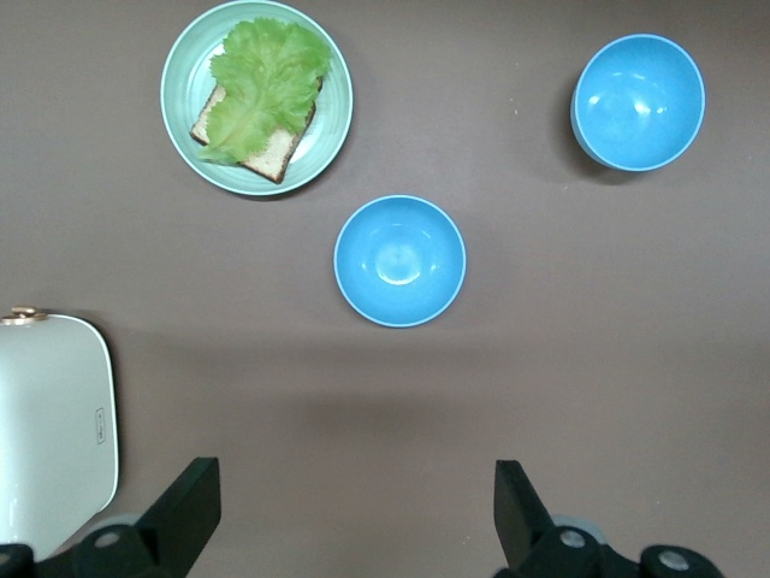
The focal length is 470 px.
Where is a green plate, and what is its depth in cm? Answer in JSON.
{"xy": [188, 83], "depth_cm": 49.5}
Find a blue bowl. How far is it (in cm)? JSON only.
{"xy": [640, 93], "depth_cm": 50.9}
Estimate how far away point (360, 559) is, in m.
0.565
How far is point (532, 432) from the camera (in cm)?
55.5
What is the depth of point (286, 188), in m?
0.502
